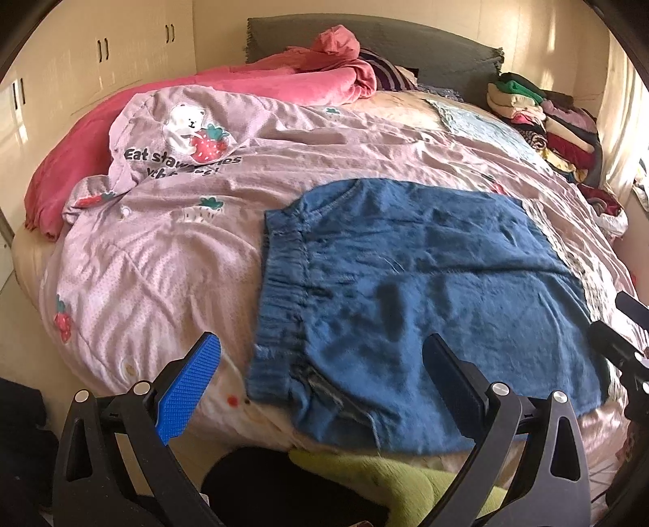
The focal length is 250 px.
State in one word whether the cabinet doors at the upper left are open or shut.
Shut

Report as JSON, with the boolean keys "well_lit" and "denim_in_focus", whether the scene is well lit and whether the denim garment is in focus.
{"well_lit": true, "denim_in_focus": true}

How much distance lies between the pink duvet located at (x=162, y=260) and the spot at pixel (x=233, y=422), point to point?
18.7 cm.

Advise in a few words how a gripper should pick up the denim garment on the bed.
Pinch the waistband and lift gently.

